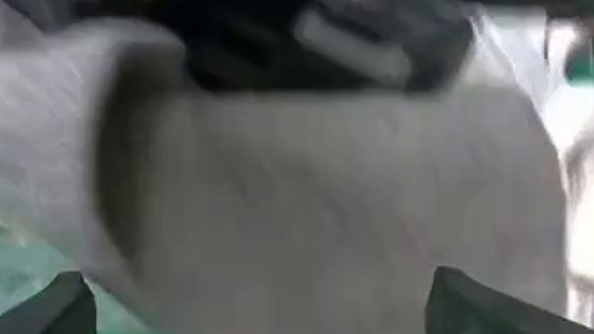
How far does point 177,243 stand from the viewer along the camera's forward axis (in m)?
0.141

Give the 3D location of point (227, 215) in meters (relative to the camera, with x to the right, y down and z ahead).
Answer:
(-0.018, 0.012, 0.144)

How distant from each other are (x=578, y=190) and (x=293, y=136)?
20.0 cm

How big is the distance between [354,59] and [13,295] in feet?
0.542

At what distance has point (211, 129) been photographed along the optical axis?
14.1 centimetres

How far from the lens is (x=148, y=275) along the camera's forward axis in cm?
13.8

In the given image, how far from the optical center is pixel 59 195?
0.379 feet

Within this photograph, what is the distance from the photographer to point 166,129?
13.7 centimetres

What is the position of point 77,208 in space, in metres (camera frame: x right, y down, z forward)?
(-0.046, 0.009, 0.116)

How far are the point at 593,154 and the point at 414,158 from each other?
0.637ft

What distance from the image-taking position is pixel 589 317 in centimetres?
24.7

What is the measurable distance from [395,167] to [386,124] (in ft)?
0.036

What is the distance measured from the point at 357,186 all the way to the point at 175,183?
46 mm

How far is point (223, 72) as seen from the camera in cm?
15.4

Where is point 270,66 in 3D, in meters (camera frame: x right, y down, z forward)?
(-0.008, -0.026, 0.156)

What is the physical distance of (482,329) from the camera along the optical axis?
91 millimetres

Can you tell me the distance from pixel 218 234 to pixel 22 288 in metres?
0.120

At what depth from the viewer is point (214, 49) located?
0.152 metres
